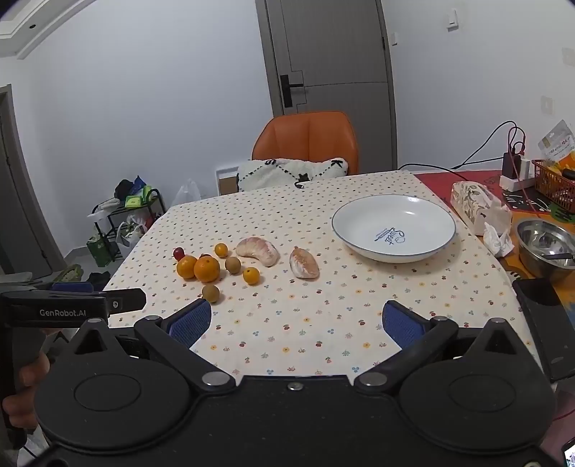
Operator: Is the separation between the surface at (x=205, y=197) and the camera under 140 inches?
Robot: Yes.
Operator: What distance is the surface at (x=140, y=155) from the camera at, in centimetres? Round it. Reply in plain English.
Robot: Measured from the camera, the surface at (x=140, y=155) is 181 centimetres away.
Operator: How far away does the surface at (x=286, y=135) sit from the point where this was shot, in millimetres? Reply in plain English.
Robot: The depth of the surface at (x=286, y=135) is 1146 millimetres.
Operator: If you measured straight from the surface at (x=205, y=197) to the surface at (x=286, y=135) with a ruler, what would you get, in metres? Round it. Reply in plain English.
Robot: Measured in 3D, the distance from the surface at (x=205, y=197) to the surface at (x=286, y=135) is 0.98 metres.
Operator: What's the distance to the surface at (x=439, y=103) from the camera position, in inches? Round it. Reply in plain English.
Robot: Looking through the camera, the surface at (x=439, y=103) is about 45 inches away.
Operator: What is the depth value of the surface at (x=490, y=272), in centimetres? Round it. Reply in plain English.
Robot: The distance from the camera to the surface at (x=490, y=272) is 32 centimetres.
